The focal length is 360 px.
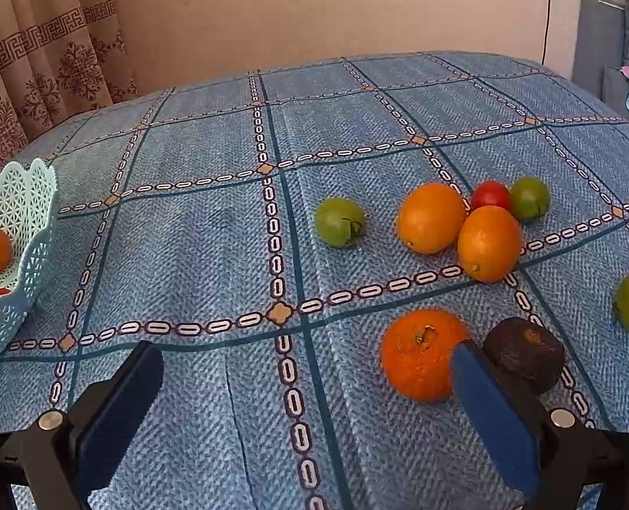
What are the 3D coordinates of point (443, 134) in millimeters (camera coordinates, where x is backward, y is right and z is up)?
(-277, 109, 101)

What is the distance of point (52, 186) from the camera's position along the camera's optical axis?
195mm

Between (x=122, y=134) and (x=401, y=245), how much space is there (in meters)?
0.310

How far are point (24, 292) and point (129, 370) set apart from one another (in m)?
0.105

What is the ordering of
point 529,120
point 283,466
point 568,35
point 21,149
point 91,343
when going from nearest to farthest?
point 283,466 → point 91,343 → point 529,120 → point 21,149 → point 568,35

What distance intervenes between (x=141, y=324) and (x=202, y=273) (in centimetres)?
4.7

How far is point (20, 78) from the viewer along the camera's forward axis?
39.0 centimetres

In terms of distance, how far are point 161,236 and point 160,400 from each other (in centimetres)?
10.9

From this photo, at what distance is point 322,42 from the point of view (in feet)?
3.152

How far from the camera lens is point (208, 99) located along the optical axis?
0.379 m

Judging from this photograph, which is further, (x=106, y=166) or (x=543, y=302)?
(x=106, y=166)

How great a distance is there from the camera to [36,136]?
1.484 feet

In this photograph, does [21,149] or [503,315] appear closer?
[503,315]

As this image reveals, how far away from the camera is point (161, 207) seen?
0.774 ft

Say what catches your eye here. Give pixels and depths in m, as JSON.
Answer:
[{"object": "tangerine", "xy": [420, 353], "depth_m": 0.124}, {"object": "dark brown fruit", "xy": [525, 353], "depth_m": 0.122}, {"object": "curtain", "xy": [33, 55], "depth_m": 0.414}, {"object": "red tomato", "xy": [490, 194], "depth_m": 0.196}, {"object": "bench", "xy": [202, 236], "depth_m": 0.215}]

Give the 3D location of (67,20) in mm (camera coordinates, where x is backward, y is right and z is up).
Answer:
(-478, -499, 475)

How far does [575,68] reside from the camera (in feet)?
3.460

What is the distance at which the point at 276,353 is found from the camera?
16.0 centimetres
